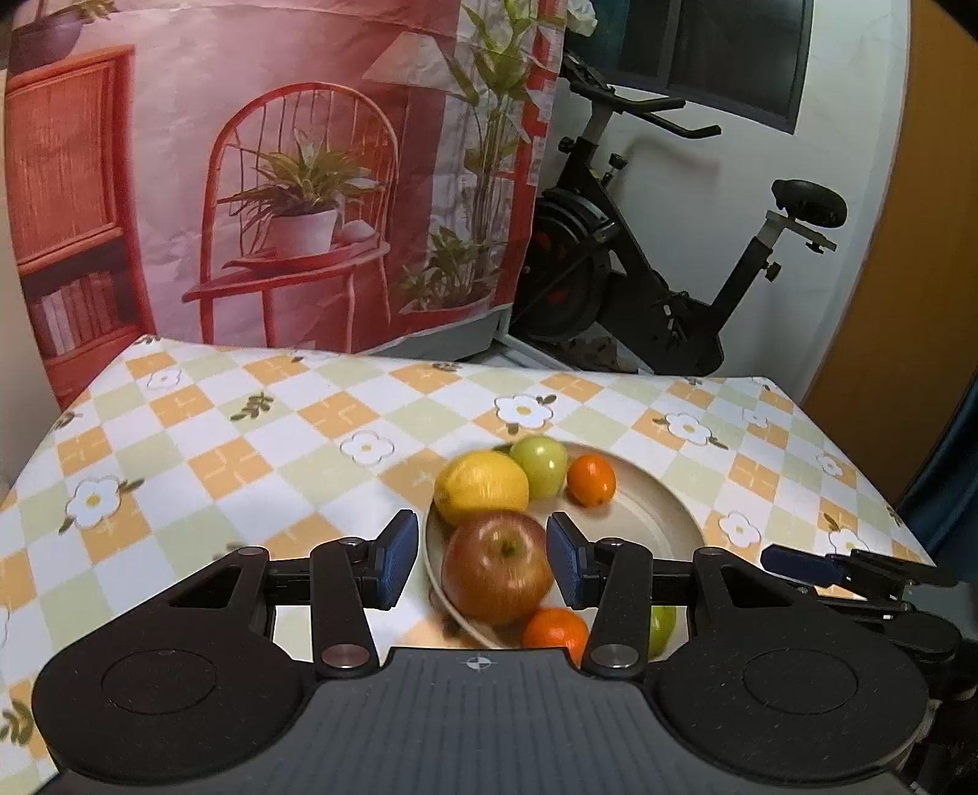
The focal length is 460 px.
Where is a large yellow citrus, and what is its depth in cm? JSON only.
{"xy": [477, 481], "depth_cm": 27.1}
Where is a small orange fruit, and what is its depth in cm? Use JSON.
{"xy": [592, 484], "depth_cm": 32.5}
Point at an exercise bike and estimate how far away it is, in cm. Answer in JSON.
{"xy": [568, 288], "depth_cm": 136.5}
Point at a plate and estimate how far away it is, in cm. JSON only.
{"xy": [647, 514], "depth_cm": 33.3}
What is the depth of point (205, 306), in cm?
68.6
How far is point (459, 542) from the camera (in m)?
0.23
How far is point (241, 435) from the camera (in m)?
0.35
